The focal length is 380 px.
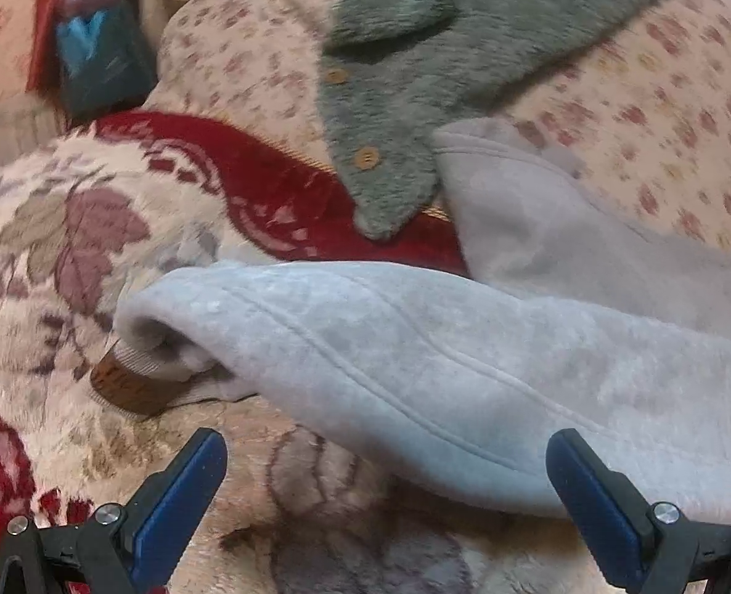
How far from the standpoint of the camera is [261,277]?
0.151 meters

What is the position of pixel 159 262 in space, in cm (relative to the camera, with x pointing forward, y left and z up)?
(30.8, 18.7, 3.4)

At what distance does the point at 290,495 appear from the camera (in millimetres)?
165

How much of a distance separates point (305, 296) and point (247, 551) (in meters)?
0.119

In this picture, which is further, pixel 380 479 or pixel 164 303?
pixel 380 479

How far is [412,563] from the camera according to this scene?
0.430 feet

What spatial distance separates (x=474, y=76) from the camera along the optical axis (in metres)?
0.333

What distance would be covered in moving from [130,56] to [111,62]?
5.2cm

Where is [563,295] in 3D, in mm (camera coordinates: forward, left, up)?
(285, -164, 3)

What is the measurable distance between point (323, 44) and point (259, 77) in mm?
106

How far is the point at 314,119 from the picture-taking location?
1.399 ft

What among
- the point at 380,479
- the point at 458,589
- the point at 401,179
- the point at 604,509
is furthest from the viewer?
the point at 401,179

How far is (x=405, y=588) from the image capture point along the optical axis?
121mm

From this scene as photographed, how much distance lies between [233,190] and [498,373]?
13.58 inches

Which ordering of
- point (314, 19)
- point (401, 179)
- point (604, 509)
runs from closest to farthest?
point (604, 509) → point (401, 179) → point (314, 19)

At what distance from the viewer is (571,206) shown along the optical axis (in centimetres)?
28.4

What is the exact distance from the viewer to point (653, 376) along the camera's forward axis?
7.66 inches

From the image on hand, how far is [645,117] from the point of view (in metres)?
0.321

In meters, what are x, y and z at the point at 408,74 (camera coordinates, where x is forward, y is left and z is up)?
(0.368, -0.044, 0.249)

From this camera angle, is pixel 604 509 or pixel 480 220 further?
pixel 480 220

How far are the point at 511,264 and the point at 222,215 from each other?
289 millimetres

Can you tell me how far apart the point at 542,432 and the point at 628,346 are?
0.096 meters
